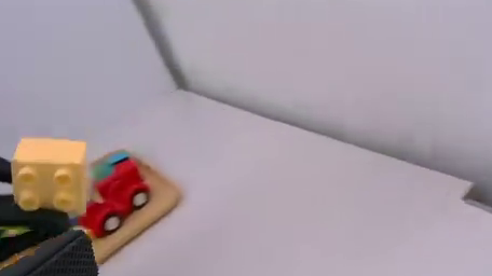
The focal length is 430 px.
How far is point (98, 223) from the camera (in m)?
0.557
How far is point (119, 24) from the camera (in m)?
0.864
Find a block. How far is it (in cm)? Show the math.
Pixel: (48, 166)
Edge pixels: (48, 207), (52, 139)
Size in pixels = √((52 - 48)² + (207 - 139)²) = 68 px
Real size ≈ 3.6 cm
Depth = focal length · real size / size in pixels = 430 · 3.6 / 68 = 22.8 cm
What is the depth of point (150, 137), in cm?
80.8
